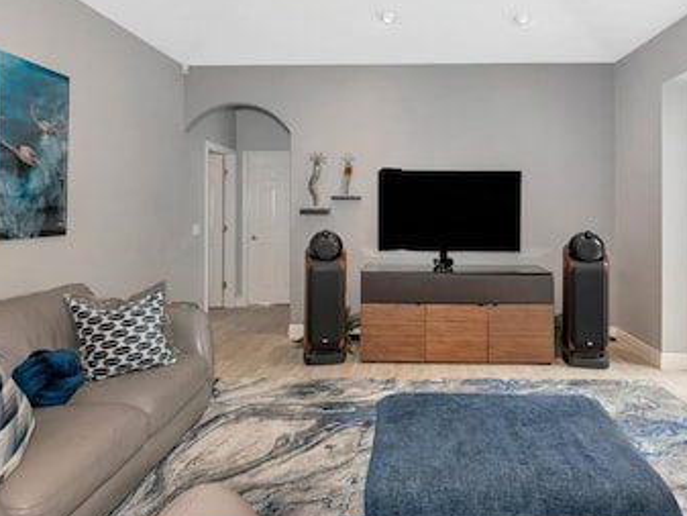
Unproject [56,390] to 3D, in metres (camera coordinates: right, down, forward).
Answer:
(-1.19, 0.55, 2.43)

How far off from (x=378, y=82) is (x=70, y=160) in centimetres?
264

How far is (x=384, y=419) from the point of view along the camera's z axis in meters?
2.22

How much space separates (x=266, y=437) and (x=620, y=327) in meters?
3.42

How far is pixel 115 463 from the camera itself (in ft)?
7.01

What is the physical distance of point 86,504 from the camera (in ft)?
6.65

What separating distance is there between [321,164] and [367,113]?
651 mm

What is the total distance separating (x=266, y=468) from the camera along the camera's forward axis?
2645 millimetres

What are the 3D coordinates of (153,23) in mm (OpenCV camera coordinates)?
(-1416, -1798, 4127)

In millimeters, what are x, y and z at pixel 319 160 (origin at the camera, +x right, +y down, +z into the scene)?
(-198, -926, 4966)

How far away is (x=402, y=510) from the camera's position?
64.8 inches

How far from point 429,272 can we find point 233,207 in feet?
10.7

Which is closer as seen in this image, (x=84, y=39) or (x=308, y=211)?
(x=84, y=39)

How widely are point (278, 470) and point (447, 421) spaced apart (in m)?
0.93

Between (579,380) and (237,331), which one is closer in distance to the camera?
(579,380)

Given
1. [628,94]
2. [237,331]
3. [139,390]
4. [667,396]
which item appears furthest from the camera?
[237,331]

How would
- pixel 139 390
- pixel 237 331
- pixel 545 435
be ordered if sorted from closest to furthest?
1. pixel 545 435
2. pixel 139 390
3. pixel 237 331

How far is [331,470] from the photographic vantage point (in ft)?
8.52

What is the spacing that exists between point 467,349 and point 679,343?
1.66 metres

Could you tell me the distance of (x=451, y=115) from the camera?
480cm

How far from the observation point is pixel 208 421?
3203 millimetres

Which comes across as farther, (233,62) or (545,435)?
(233,62)

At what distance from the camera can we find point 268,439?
296 centimetres
